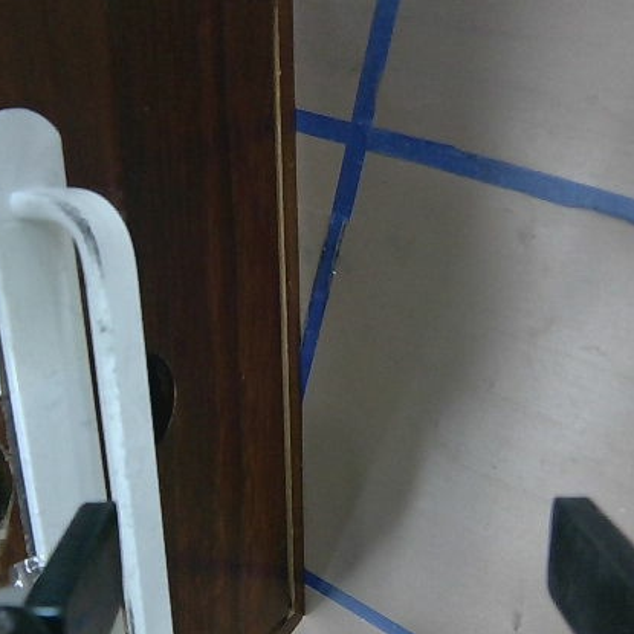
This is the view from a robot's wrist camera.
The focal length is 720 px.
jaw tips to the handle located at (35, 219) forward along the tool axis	4.4 cm.
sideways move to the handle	Left by 7.8 cm.
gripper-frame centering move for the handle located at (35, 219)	Left by 7.8 cm, up by 6.3 cm.
